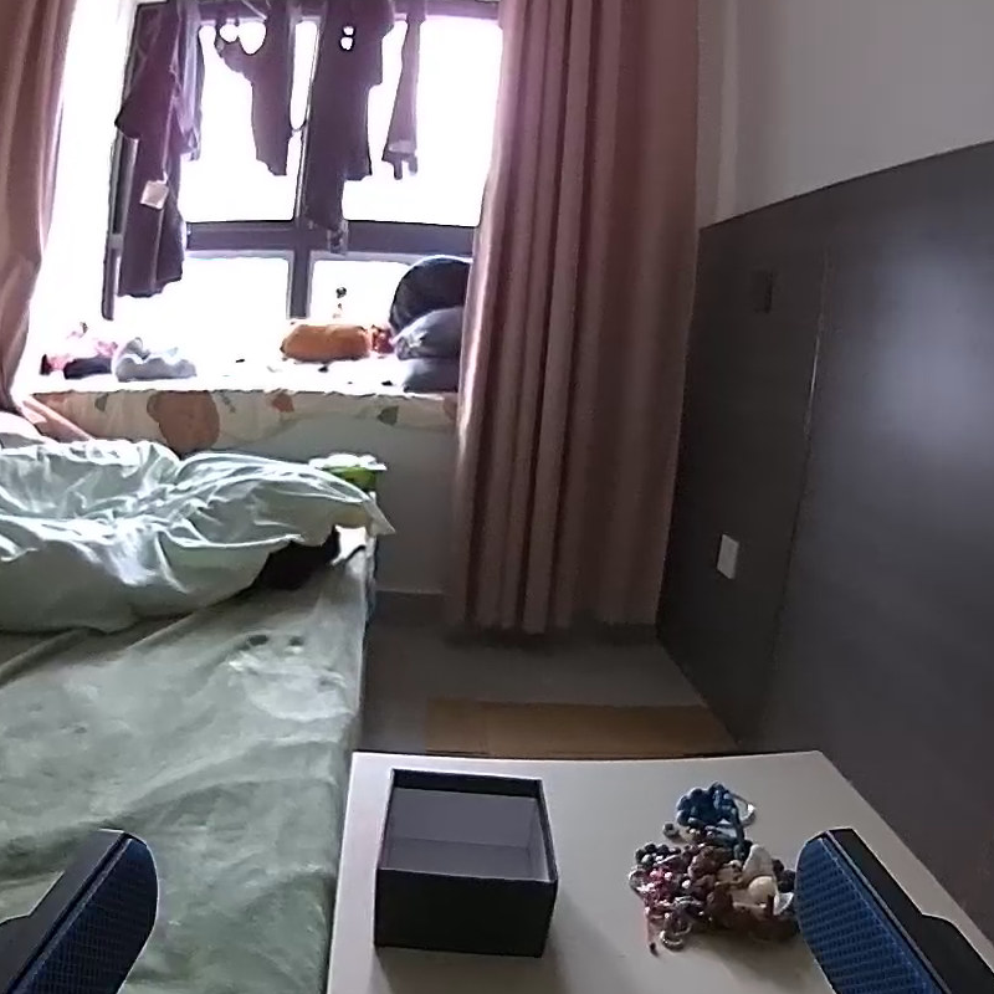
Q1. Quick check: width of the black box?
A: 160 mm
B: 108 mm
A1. B

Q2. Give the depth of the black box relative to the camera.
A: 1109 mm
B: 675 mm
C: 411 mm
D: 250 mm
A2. C

